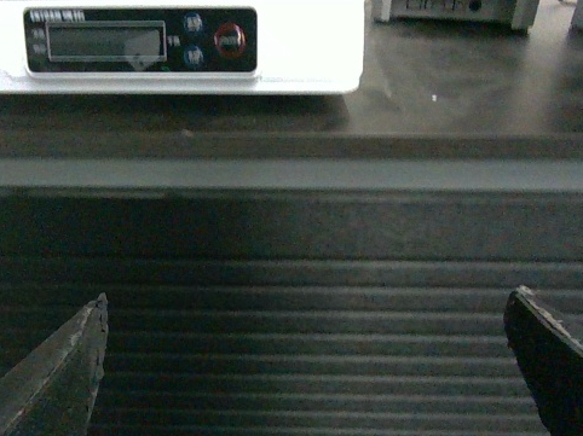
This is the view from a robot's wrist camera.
Should the TCP slide left or right to align with the black display strip at (x=139, y=40)? Answer in a sentence.
=> With the gripper as reference, the black display strip at (x=139, y=40) sits to the left.
need to line up on the scale at (x=102, y=12), how much each way
Answer in a sentence.
=> Lining the jaws up with the scale at (x=102, y=12) requires a translation of 9.8 centimetres to the left and 2.7 centimetres up.
Vertically, in the gripper's view, how far is the black display strip at (x=139, y=40) from the jaws' center line? Answer in a sentence.
=> Measured in the wrist cam image, the black display strip at (x=139, y=40)'s vertical distance from the end effector's aim line is 1.2 centimetres up.
Robot, how far forward along the gripper's axis is the scale at (x=102, y=12) from your fingertips? Answer in a sentence.
=> The gripper's remaining advance to be level with the scale at (x=102, y=12) is 21.4 centimetres.
